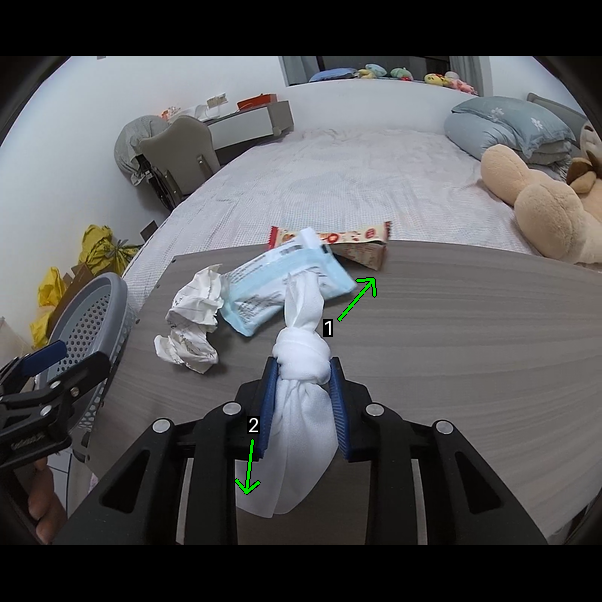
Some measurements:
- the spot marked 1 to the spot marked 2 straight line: 18.8 cm
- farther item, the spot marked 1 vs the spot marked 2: the spot marked 1
